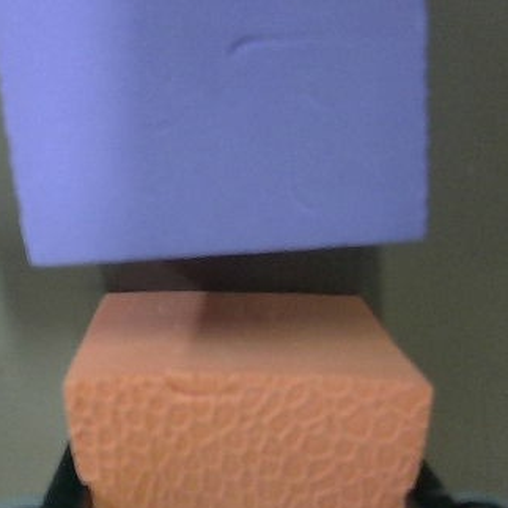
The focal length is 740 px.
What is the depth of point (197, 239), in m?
0.11
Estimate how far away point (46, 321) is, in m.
0.18
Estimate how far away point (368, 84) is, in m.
0.10
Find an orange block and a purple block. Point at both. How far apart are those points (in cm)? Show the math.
Orange block: pixel (250, 425), depth: about 12.3 cm
Purple block: pixel (211, 63), depth: about 10.4 cm
Difference in the image plane: about 5.6 cm
Depth difference = 12.3 - 10.4 = 1.9 cm
Straight-line distance = sqrt(difference in the image plane^2 + depth difference^2) = sqrt(5.6^2 + 1.9^2) = 5.9 cm
